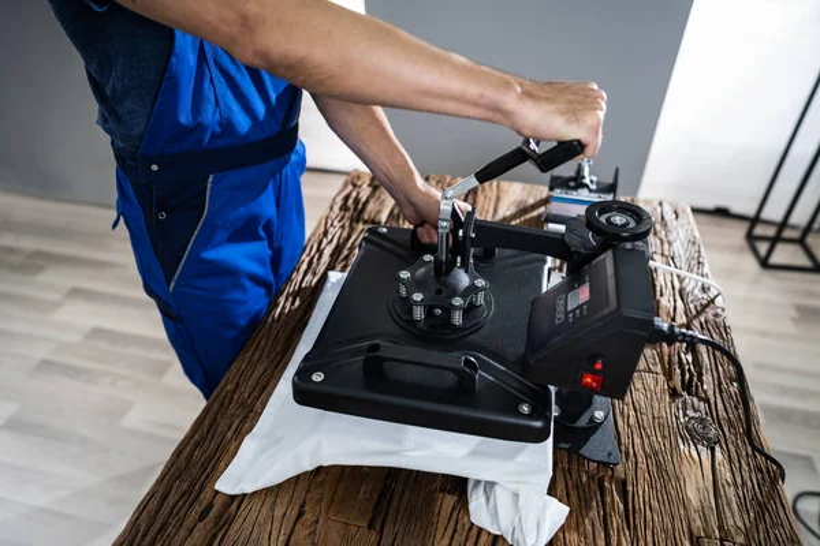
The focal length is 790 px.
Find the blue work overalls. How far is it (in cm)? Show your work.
Location: (213, 201)
Edge pixels: (205, 395), (219, 48)
Apparent size = sqrt((219 - 205)**2 + (395 - 48)**2) = 347 px
Physical size ~ 59.6 cm
Distance = focal length * physical size / apparent size = 790 * 59.6 / 347 = 135.7 cm
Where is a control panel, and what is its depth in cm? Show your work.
Location: (593, 325)
Edge pixels: (552, 384), (643, 247)
Apparent size = sqrt((643 - 552)**2 + (384 - 247)**2) = 164 px
Physical size ~ 21.5 cm
Distance = focal length * physical size / apparent size = 790 * 21.5 / 164 = 103.6 cm
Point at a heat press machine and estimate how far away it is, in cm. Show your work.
Location: (492, 322)
Edge pixels: (298, 369), (651, 287)
Apparent size = sqrt((651 - 298)**2 + (369 - 287)**2) = 362 px
Physical size ~ 51.8 cm
Distance = focal length * physical size / apparent size = 790 * 51.8 / 362 = 113.0 cm
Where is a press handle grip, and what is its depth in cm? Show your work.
Location: (532, 156)
Edge pixels: (473, 175), (582, 146)
Apparent size = sqrt((582 - 473)**2 + (175 - 146)**2) = 113 px
Physical size ~ 16.0 cm
Distance = focal length * physical size / apparent size = 790 * 16.0 / 113 = 111.9 cm
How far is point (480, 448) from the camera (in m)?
1.13
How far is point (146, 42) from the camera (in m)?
1.15
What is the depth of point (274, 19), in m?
0.98
